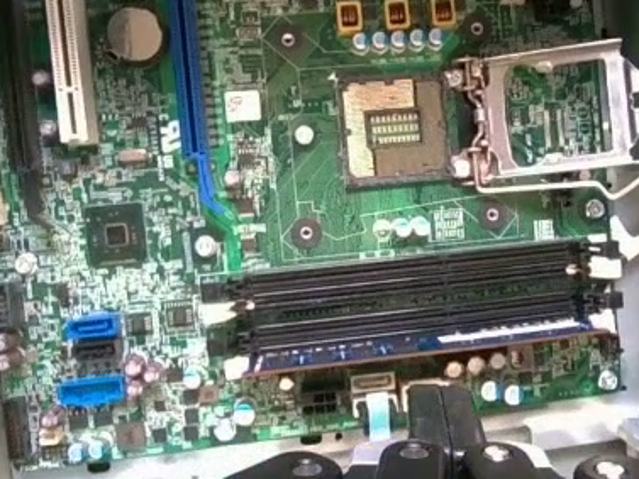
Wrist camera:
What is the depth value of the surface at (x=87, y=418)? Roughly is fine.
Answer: 26 cm.
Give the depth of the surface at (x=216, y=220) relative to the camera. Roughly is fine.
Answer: 26 cm.
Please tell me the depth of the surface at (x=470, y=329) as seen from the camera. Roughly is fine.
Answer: 26 cm.
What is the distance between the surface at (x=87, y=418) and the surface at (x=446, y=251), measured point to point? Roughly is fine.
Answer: 15 cm.
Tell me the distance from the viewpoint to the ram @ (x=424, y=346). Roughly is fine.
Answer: 25 cm.
